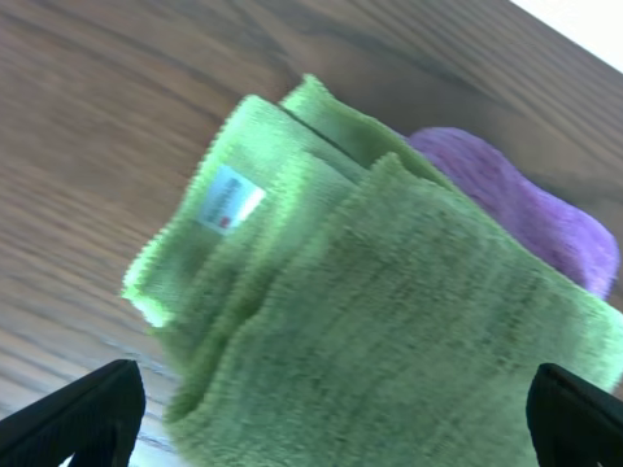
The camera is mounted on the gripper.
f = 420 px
[request] For a two-finger grasp, how wide is the white tag?
A. 1.5 centimetres
B. 6.1 centimetres
C. 12.4 centimetres
D. 3.0 centimetres
[reply] A
[request] Please give distance of the white tag at column 234, row 195 from the purple cloth at column 563, row 235.
A. 9.8 centimetres
B. 6.5 centimetres
C. 14.7 centimetres
D. 4.3 centimetres
[reply] C
